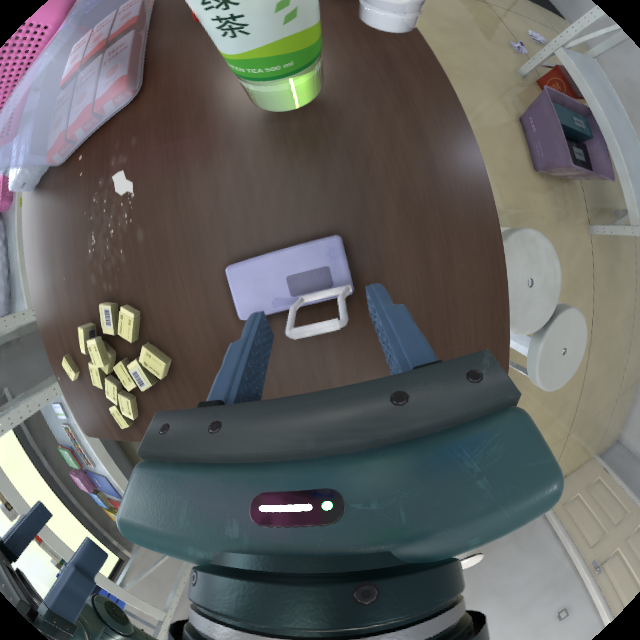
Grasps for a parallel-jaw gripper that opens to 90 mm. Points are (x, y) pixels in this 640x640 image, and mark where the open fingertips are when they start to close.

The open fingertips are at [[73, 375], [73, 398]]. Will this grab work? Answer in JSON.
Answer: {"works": false, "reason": "finger_hits_object"}

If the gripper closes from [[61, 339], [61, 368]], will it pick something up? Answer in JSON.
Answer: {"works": false, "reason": "misses"}

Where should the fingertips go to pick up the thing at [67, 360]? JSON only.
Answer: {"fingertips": [[63, 354], [82, 383]]}

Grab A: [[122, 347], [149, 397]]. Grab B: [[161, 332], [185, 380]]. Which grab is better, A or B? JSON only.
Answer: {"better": "A", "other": "slips"}

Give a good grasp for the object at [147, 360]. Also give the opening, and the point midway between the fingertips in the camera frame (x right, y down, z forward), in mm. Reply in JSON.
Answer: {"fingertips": [[132, 347], [160, 392]], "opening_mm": 53, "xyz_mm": [-175, 51, 210]}

